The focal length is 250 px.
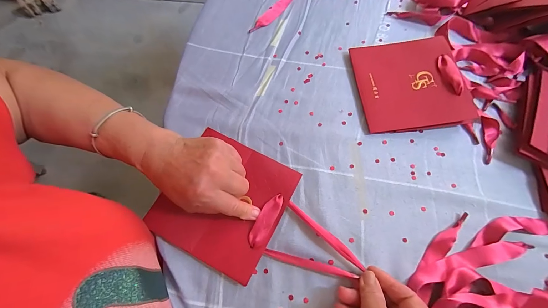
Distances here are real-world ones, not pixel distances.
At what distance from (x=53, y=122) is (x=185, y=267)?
0.702ft

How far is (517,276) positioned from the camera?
0.915 ft

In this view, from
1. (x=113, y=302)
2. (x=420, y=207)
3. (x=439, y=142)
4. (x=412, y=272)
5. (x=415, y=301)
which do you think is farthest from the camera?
(x=439, y=142)

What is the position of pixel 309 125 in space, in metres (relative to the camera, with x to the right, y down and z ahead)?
(0.048, -0.038, 0.333)

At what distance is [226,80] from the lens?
349 mm

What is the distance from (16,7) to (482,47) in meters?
2.395

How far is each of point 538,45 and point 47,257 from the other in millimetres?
633

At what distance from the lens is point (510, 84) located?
361 millimetres

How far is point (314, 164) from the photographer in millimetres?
314

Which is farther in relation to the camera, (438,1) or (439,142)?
(438,1)

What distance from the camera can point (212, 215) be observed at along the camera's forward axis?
0.283m

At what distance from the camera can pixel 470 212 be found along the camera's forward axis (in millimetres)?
304

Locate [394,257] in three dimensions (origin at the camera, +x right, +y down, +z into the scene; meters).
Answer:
(0.136, 0.117, 0.279)

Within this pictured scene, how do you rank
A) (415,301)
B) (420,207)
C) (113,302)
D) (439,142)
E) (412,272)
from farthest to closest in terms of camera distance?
(439,142), (420,207), (412,272), (415,301), (113,302)

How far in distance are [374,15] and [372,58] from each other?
10.6cm

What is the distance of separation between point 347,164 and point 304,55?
18.0cm

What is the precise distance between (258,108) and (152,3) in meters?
1.779

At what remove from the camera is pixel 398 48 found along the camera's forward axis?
0.370 metres

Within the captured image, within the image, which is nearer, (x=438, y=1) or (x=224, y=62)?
(x=224, y=62)

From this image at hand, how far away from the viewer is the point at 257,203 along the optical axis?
0.290 m

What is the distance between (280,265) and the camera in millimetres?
273

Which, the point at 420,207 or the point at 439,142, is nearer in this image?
the point at 420,207

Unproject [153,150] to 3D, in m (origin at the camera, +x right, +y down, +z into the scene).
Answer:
(-0.125, -0.003, 0.256)
